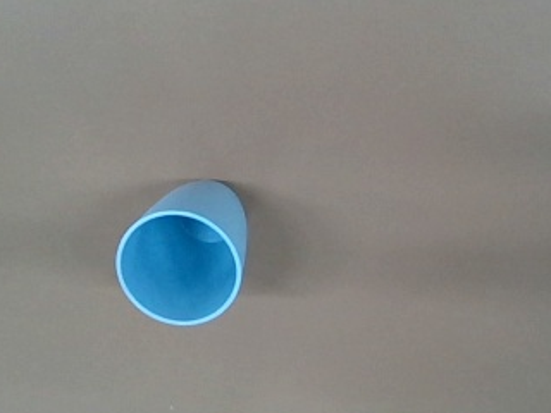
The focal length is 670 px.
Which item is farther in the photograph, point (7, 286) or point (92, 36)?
point (7, 286)

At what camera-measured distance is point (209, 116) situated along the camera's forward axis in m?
0.486

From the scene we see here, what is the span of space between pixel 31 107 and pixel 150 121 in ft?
0.291

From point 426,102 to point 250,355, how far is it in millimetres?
248

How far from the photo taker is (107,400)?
1.896 feet

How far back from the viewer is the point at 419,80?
466 millimetres

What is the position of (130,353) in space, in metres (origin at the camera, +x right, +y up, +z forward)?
(-0.122, -0.124, 0.560)

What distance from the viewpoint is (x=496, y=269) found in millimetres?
509

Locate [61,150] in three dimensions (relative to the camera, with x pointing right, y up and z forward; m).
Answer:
(-0.161, 0.042, 0.503)

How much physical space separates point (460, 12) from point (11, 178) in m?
0.351

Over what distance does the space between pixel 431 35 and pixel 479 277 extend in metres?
0.189

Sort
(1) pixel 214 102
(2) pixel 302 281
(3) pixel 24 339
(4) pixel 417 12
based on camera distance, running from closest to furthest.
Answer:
(4) pixel 417 12, (1) pixel 214 102, (2) pixel 302 281, (3) pixel 24 339

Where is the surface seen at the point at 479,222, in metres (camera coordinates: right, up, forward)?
(0.153, -0.012, 0.497)

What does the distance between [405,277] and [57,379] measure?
310mm

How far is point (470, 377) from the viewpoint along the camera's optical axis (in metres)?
0.543

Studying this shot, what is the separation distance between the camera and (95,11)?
467 mm

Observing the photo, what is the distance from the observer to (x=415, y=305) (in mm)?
525

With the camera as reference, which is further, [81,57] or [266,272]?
[266,272]

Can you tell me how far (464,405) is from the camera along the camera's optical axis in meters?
0.552

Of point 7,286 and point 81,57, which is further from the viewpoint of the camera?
point 7,286

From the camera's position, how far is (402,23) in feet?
1.488

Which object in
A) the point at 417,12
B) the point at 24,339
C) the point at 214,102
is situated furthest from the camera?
the point at 24,339

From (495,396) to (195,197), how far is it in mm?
305
